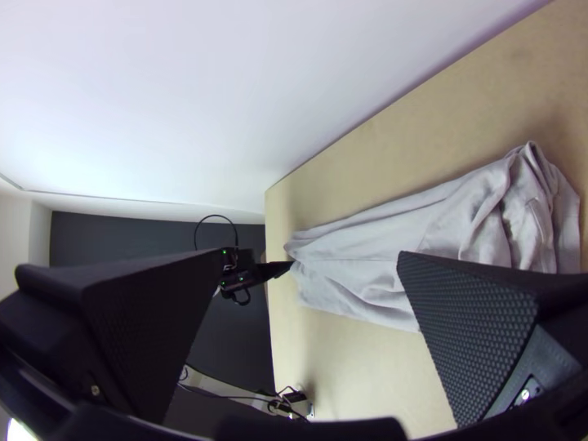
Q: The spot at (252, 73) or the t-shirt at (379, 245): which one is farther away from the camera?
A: the t-shirt at (379, 245)
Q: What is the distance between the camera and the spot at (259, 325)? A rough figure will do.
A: around 1.86 meters
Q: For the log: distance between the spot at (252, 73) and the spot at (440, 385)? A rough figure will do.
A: around 0.54 meters
